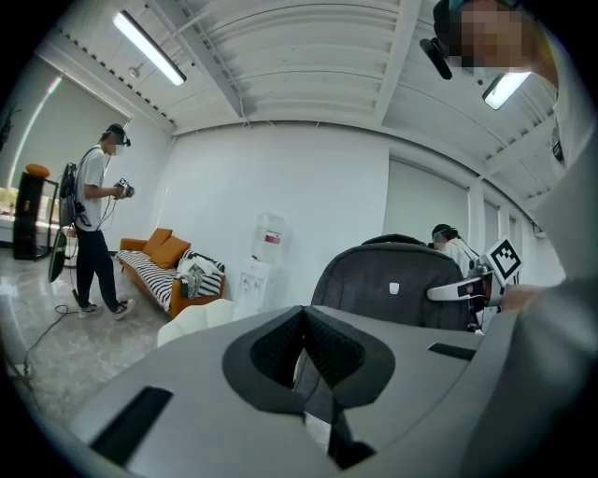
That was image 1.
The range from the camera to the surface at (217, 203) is 5.5 ft.
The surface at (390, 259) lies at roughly 0.8 ft from the camera.
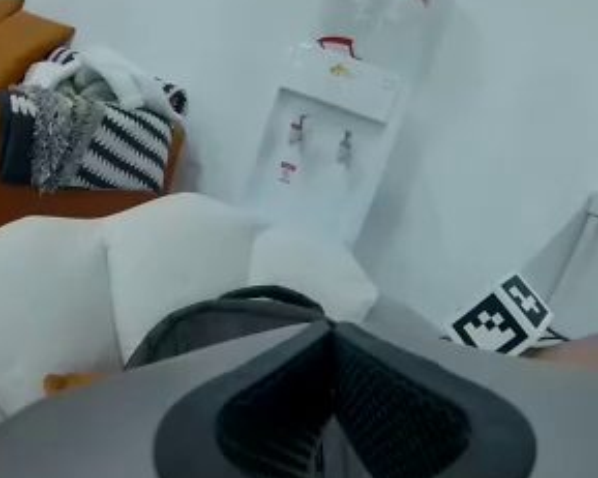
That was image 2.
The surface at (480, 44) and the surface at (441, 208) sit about 1.7 ft from each other.
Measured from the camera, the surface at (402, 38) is 2.0 ft away.
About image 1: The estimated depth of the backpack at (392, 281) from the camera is 0.8 ft.
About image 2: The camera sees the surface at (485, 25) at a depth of 2.3 ft.
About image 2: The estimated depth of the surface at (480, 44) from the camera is 2.4 ft.
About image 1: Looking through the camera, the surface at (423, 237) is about 4.7 ft away.
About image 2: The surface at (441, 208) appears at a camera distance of 2.9 ft.
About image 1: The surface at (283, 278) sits 4.8 ft from the camera.
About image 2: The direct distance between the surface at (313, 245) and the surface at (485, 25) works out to 2.8 ft.
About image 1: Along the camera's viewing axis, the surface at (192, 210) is 5.7 ft out.
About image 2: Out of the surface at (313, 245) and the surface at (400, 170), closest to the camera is the surface at (313, 245).
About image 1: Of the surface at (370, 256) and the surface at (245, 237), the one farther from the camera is the surface at (245, 237).
